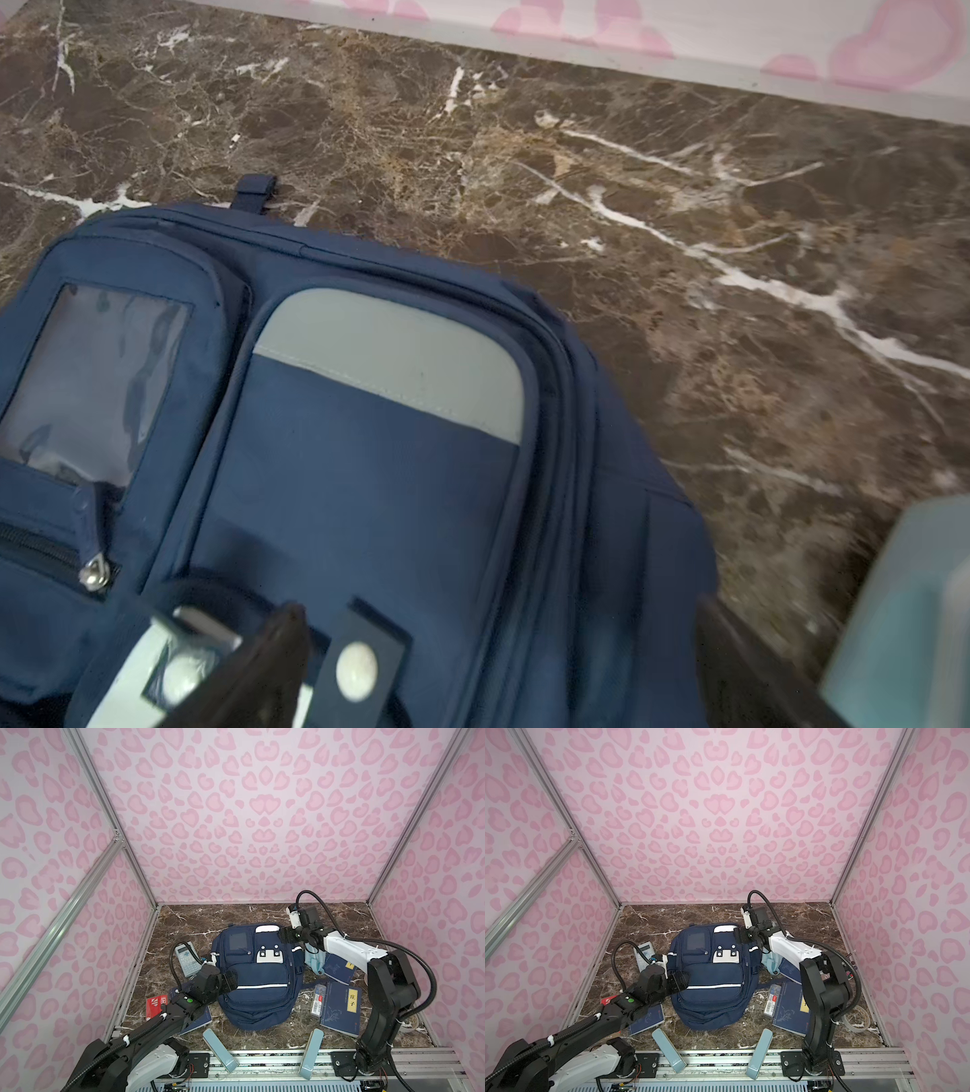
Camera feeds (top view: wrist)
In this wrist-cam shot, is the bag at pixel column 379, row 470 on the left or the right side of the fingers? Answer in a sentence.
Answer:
Aligning the TCP with the bag at pixel column 379, row 470 requires a shift to the left.
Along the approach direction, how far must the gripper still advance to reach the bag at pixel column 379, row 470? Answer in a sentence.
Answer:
The gripper's remaining advance to be level with the bag at pixel column 379, row 470 is 61 millimeters.
